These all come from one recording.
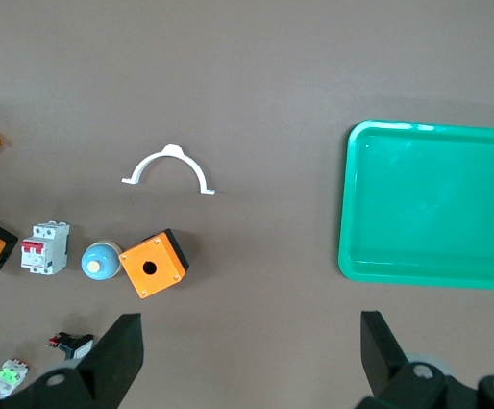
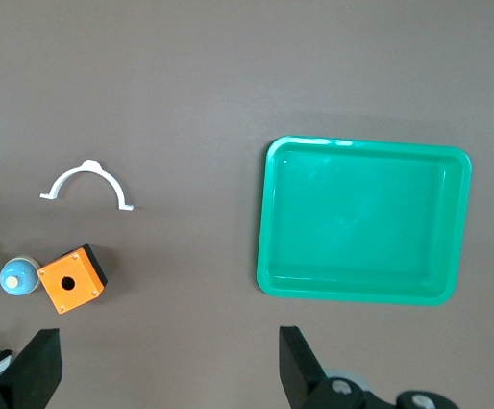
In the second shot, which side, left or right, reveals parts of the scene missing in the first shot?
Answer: Right.
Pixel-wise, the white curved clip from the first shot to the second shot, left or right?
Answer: Left.
